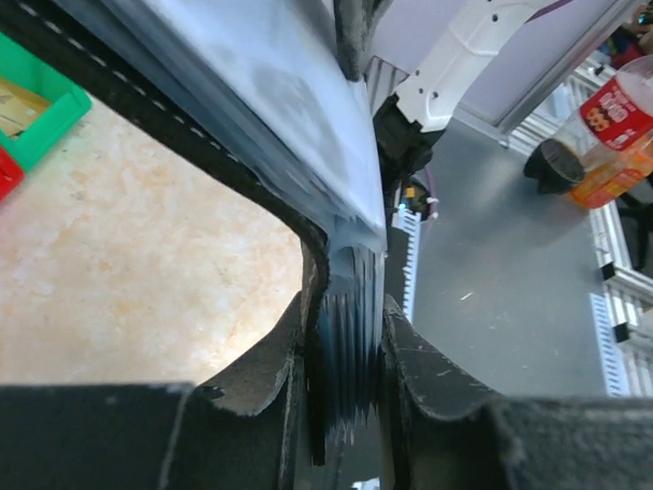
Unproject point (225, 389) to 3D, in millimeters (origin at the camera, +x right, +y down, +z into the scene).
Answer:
(-17, 24, 78)

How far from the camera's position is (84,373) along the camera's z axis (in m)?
0.423

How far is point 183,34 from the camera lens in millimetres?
56

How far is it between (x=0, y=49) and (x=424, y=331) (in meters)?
0.575

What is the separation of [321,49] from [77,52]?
57 mm

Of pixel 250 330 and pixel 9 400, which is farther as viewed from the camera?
pixel 250 330

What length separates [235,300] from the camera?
0.516 metres

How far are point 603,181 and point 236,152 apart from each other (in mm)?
927

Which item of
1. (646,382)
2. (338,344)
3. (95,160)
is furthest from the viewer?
(646,382)

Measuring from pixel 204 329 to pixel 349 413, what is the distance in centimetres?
39.5

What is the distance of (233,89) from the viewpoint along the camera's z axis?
2.47 inches

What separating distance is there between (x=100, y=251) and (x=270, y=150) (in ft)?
1.545

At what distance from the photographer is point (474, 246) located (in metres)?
0.713

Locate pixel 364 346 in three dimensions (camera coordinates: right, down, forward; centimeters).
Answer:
(0.9, 2.5, 11.2)

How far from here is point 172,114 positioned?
0.202ft

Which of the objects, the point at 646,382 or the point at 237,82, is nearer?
the point at 237,82

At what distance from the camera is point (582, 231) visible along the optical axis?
0.858 m

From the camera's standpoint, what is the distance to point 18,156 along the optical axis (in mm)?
462

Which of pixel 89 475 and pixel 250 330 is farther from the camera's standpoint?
pixel 250 330

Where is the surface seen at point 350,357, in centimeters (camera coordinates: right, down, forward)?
(0.6, 2.7, 11.1)

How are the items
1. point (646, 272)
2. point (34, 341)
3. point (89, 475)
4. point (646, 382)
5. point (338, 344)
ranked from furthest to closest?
1. point (646, 272)
2. point (646, 382)
3. point (34, 341)
4. point (338, 344)
5. point (89, 475)

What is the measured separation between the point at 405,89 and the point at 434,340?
0.314 metres

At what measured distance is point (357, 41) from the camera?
0.349 ft
